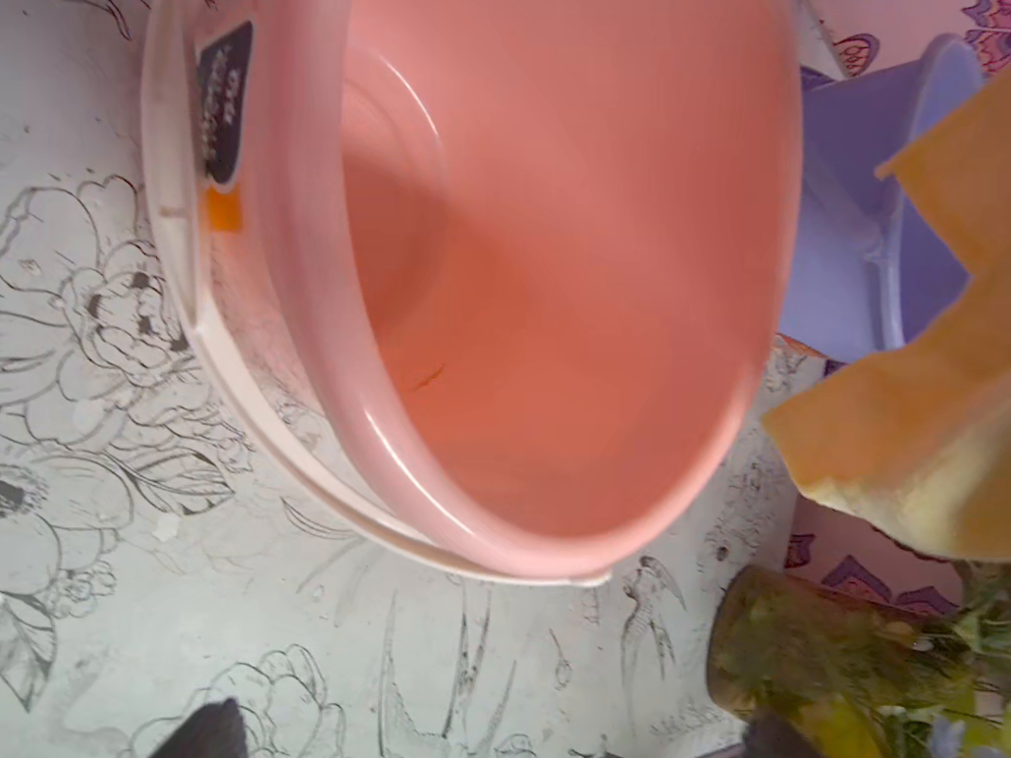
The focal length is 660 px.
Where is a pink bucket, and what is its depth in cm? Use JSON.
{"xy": [476, 128], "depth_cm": 32.8}
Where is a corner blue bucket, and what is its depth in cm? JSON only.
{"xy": [875, 279], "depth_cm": 36.5}
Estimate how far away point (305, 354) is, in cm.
13.2
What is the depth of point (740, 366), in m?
0.247
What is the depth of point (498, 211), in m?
0.336
